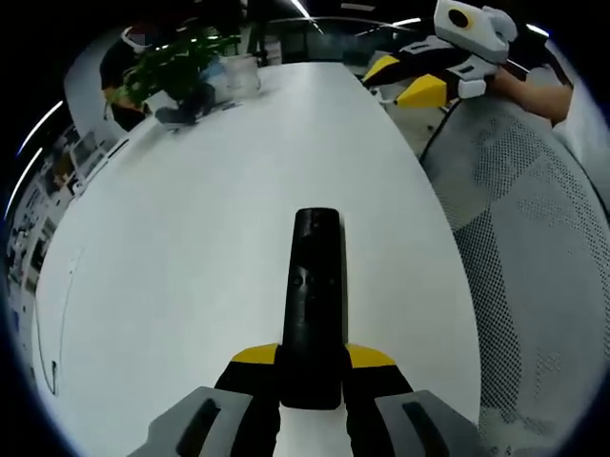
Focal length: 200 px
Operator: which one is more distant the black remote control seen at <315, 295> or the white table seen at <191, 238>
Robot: the white table
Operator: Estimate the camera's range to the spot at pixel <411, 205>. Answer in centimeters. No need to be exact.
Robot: 19cm
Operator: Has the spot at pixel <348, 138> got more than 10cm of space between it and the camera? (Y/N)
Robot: Y
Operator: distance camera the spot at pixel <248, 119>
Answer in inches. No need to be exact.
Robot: 13in
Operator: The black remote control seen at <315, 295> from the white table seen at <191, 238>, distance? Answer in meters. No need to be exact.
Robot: 0.14m
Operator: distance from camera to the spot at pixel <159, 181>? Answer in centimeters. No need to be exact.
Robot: 24cm
